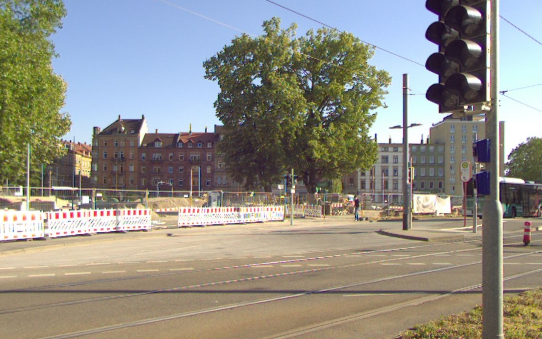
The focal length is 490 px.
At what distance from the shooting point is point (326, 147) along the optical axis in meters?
52.9

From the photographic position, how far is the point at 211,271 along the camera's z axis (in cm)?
936

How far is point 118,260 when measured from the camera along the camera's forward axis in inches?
431

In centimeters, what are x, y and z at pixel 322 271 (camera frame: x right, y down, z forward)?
(100, 193, 971)

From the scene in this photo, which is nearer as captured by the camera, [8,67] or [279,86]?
[8,67]

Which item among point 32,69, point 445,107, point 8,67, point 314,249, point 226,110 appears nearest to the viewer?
point 445,107

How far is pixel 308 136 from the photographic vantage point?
166 feet

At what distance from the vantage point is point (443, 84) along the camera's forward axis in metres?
4.34

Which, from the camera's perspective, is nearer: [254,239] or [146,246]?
[146,246]

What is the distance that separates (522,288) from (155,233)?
16.4 m

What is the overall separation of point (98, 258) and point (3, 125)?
828 inches

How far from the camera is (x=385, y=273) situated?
9.67 metres

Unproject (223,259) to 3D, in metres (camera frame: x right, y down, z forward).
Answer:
(-1.09, 1.99, 11.13)

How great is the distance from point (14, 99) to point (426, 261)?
95.3 feet

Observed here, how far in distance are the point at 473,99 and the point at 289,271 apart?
6.09m

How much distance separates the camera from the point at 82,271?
30.0 ft

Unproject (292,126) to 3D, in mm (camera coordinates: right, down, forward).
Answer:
(2300, -4482, 54106)

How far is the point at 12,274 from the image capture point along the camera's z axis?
29.1 feet

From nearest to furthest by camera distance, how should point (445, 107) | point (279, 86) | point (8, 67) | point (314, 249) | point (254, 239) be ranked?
point (445, 107) < point (314, 249) < point (254, 239) < point (8, 67) < point (279, 86)

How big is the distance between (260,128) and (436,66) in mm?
46273

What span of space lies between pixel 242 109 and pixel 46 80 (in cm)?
2247

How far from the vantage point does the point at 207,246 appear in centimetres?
1432

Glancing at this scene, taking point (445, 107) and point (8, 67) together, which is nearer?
point (445, 107)
